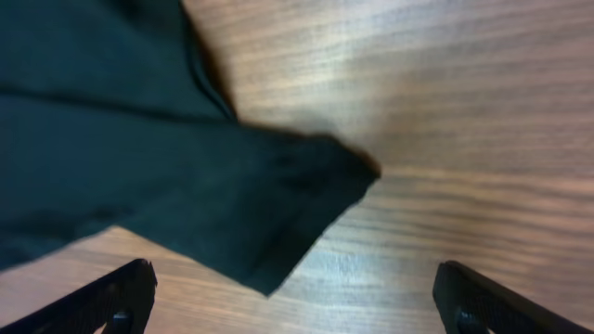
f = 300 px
Depth reading at pixel [463, 249]? -> From where the picture was taken, pixel [463, 249] is about 15.4 cm away.
Quick one: pixel [234, 302] nearer the lens than pixel [257, 193]? Return a boolean. -> False
Relative to the camera, is pixel [116, 276] nearer than pixel [287, 73]? Return a boolean. -> True
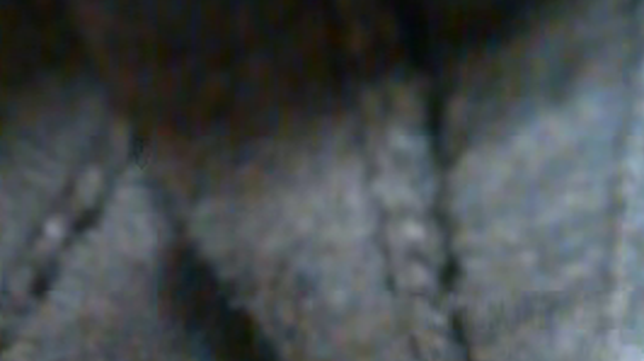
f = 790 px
Depth reading at pixel [274, 270]? -> From where the picture was taken, pixel [274, 270] is about 6.7 cm away.
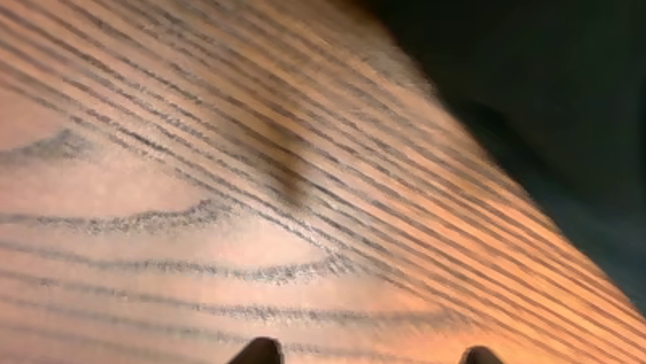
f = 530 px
Depth reading at pixel [348, 57]? -> From where the picture was taken, pixel [348, 57] is about 9.9 cm away.
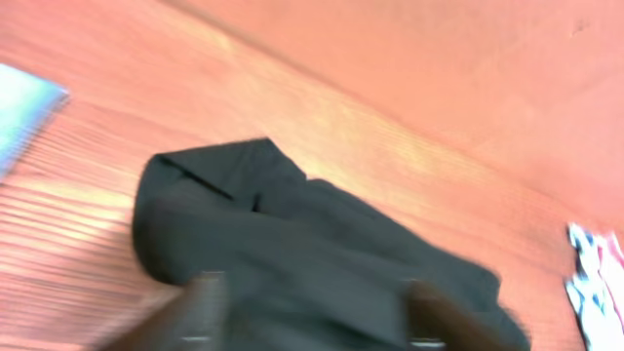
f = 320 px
Depth reading at pixel [68, 301]? -> From where the picture was taken, pixel [68, 301] is about 24.8 cm away.
